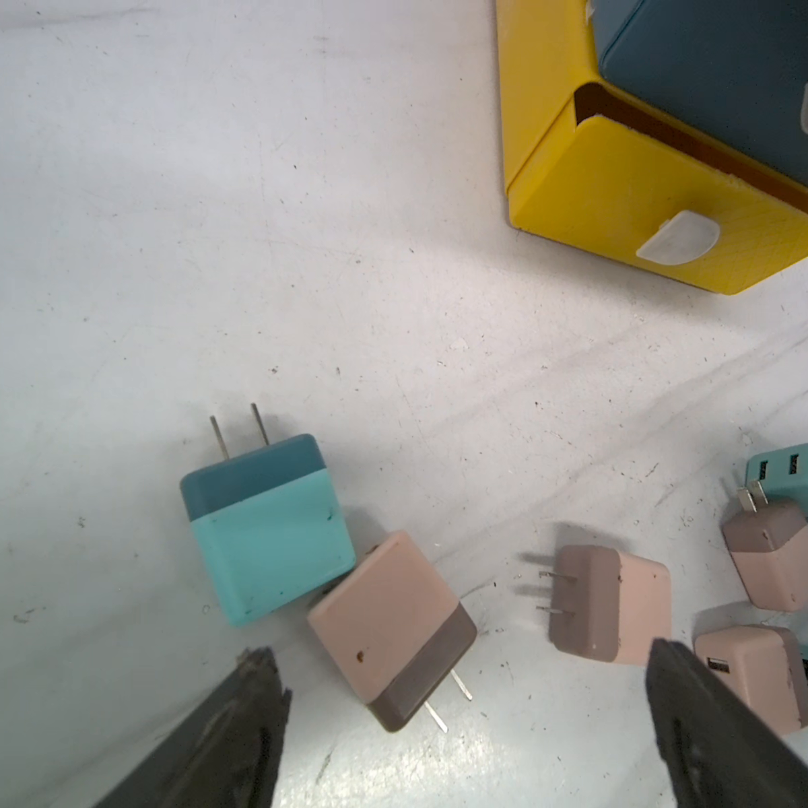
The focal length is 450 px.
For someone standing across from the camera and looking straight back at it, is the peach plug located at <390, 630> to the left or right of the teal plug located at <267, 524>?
left
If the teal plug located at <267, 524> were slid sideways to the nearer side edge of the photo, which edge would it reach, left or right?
left
